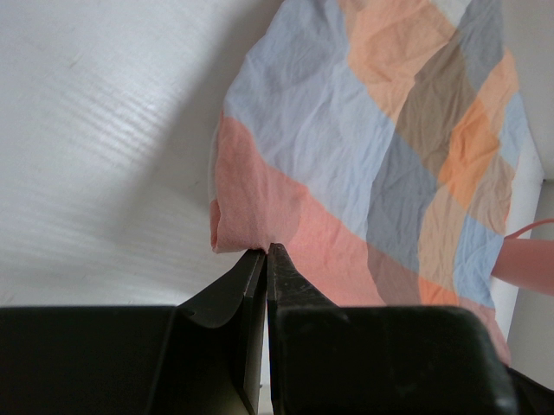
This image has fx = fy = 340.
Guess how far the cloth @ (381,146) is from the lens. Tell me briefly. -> Close to 28.8 centimetres.
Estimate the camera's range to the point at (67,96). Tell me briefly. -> Its depth is about 14.0 centimetres.
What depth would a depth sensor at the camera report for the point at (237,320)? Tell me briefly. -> Maybe 6.6 centimetres.
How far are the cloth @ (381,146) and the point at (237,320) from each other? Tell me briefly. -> It comes to 25.3 centimetres.
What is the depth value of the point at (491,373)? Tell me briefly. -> The depth is 3.0 centimetres.
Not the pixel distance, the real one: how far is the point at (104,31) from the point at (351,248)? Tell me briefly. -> Roughly 21.2 centimetres in a straight line.
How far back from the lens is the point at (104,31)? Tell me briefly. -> I'd estimate 14.7 centimetres.
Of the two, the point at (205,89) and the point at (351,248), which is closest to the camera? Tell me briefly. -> Going with the point at (205,89).
